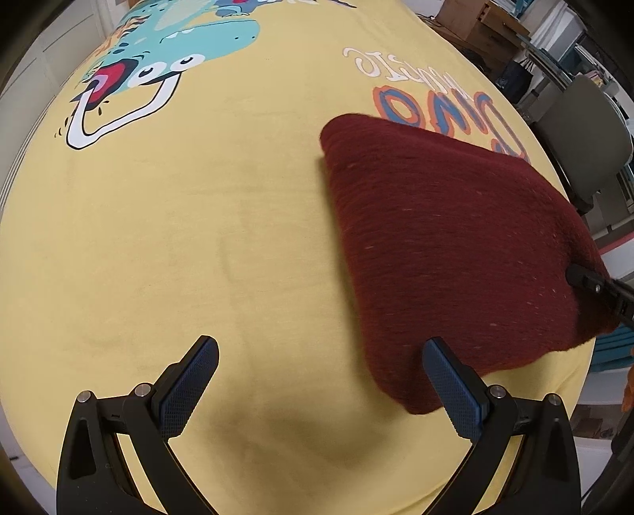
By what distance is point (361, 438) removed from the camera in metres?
0.166

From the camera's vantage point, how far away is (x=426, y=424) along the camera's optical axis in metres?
0.173

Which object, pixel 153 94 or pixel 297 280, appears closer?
pixel 297 280

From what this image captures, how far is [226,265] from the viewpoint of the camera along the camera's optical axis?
0.615ft

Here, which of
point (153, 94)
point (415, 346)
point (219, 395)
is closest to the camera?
point (415, 346)

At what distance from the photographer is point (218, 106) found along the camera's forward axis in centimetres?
23.2

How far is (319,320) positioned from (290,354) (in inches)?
1.38

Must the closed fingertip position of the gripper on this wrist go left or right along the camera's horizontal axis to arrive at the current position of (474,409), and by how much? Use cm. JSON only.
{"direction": "right", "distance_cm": 5.1}

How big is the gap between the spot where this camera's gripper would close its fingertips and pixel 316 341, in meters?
0.057

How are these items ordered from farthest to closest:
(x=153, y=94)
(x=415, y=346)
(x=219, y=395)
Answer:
(x=153, y=94), (x=219, y=395), (x=415, y=346)

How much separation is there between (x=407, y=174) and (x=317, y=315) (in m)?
0.125

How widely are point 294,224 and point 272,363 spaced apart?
115 millimetres

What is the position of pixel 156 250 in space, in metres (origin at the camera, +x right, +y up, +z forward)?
(-0.146, 0.013, 0.183)

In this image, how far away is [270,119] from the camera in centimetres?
23.2

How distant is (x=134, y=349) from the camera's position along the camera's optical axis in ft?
0.523

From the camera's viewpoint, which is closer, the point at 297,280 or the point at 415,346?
the point at 415,346

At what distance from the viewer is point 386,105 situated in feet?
0.864

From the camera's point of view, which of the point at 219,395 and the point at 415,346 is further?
the point at 219,395

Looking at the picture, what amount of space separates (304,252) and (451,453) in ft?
0.834

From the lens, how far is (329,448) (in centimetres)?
16.1

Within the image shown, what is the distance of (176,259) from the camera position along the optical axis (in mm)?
183

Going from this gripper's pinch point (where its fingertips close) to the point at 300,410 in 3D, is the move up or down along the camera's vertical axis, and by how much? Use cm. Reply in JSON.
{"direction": "down", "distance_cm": 7.9}

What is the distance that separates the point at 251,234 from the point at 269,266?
32 millimetres

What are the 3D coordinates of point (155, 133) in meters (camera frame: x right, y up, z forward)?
(-0.199, 0.160, 0.214)

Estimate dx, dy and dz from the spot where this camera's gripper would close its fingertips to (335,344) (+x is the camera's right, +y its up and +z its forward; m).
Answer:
(0.012, -0.027, 0.052)

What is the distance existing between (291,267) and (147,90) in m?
0.377

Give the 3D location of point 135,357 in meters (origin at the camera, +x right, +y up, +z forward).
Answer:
(-0.163, -0.082, 0.158)
